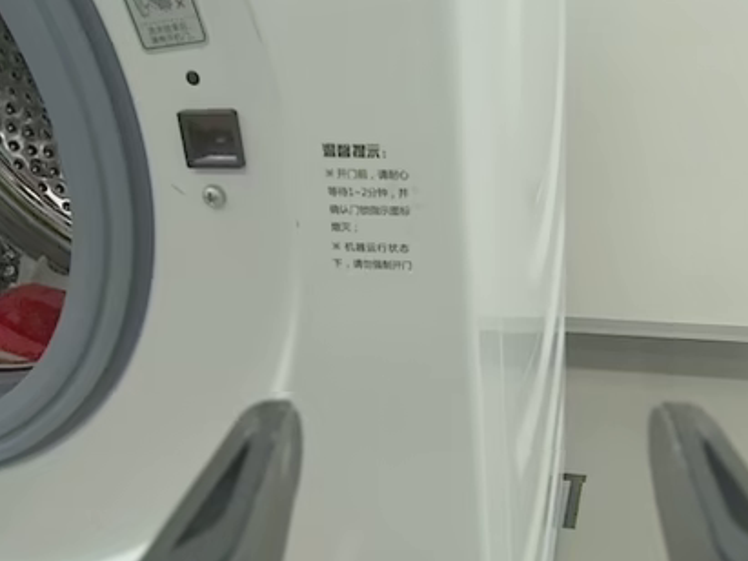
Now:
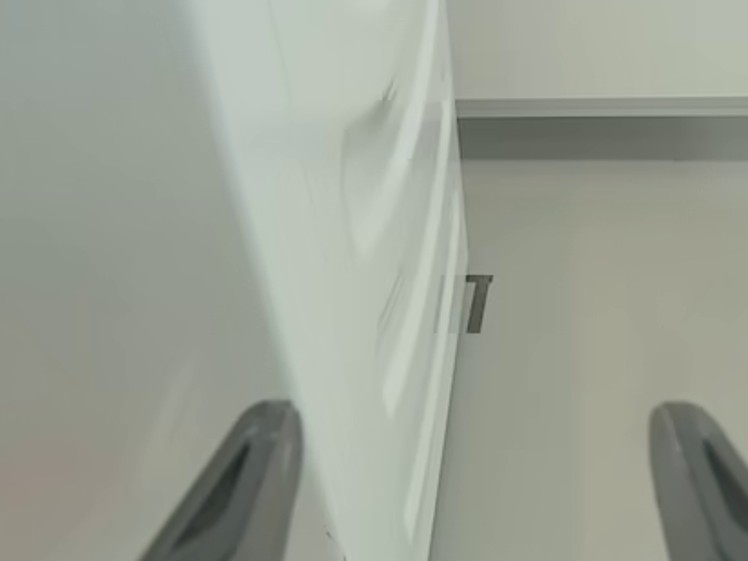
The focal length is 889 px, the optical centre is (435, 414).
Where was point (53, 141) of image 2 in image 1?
[356, 399]
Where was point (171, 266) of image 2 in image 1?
[417, 487]
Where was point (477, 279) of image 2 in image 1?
[572, 478]
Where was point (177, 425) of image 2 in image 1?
out of view
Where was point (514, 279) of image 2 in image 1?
[606, 478]
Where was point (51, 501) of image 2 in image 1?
out of view
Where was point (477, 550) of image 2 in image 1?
out of view
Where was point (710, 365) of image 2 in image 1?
out of view
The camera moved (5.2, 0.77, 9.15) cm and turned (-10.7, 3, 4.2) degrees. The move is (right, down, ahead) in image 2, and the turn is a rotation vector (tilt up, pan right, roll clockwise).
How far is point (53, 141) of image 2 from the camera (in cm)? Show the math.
Same point in image 1: (356, 399)
Lens distortion: small
With the camera's turn undone = (356, 399) rotated by (10.7, -3, -4.2) degrees = (300, 238)
Parallax in x = 300 − 53 = 247 px
Pixels from centre = 300 − 435 = -135 px
Depth = (focal length × move right − pixels from centre × move ahead) / parallax = (889 × 5.2 − (-135) × 9.15) / 247 = (4622.8 − (-1235.25)) / 247 = 5858.05 / 247 = 23.7 cm
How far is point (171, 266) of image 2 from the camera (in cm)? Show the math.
Same point in image 1: (417, 487)
Lens distortion: small
With the camera's turn undone = (417, 487) rotated by (10.7, -3, -4.2) degrees = (369, 323)
Parallax in x = 369 − 171 = 198 px
Pixels from centre = 369 − 435 = -66 px
Depth = (focal length × move right − pixels from centre × move ahead) / parallax = (889 × 5.2 − (-66) × 9.15) / 198 = (4622.8 − (-603.9)) / 198 = 5226.7 / 198 = 26.4 cm
